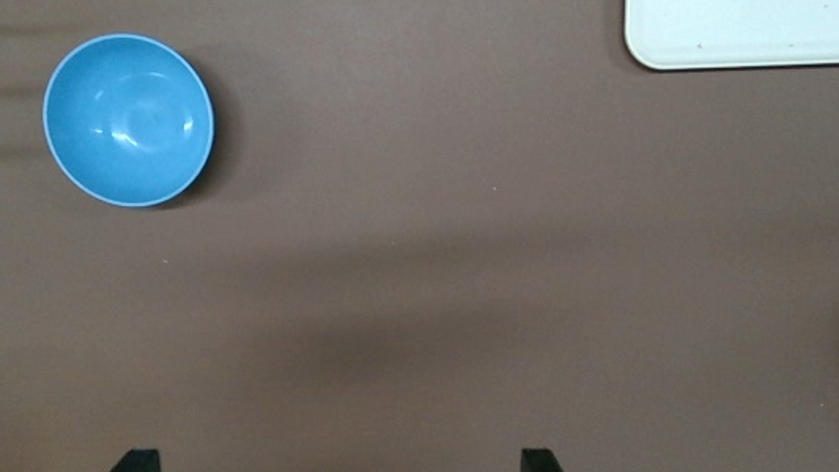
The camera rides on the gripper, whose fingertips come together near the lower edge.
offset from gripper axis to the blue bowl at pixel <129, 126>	left 20.4 cm / up 12.0 cm
